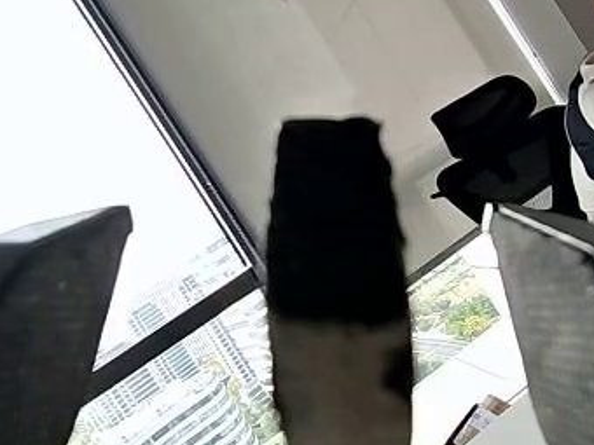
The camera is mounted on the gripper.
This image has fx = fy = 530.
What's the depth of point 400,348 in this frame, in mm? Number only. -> 74
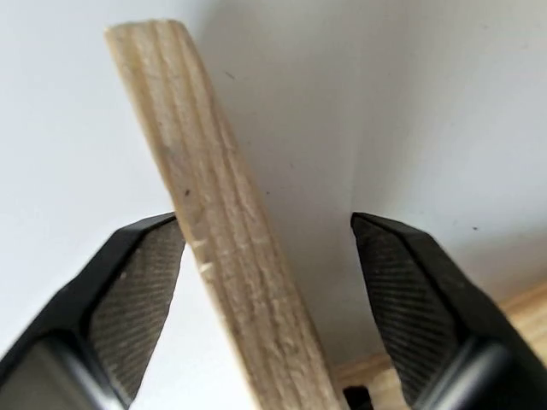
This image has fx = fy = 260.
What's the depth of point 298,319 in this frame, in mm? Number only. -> 66
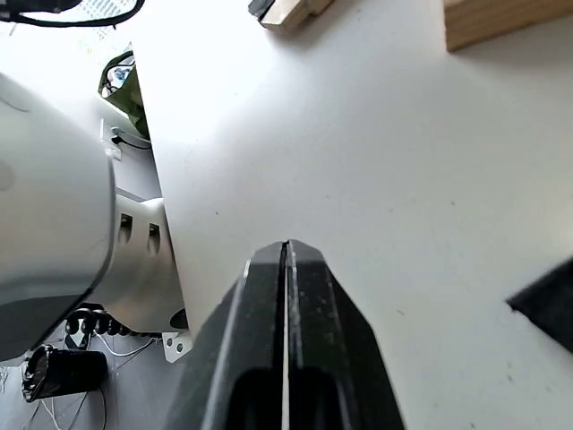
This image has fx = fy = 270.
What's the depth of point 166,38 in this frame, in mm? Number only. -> 353
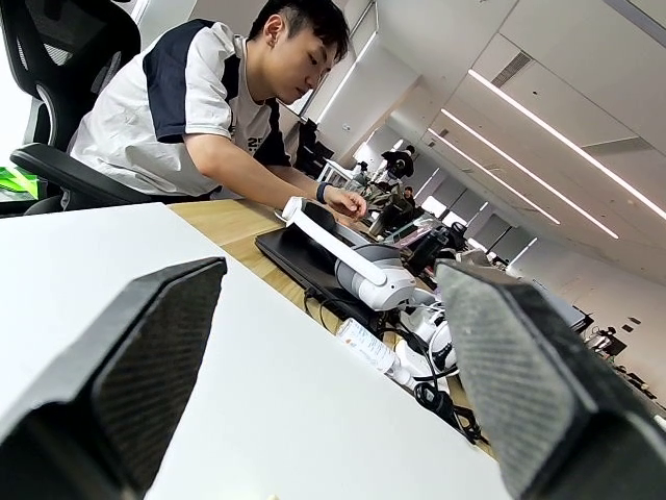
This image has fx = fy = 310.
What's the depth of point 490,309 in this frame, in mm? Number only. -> 67
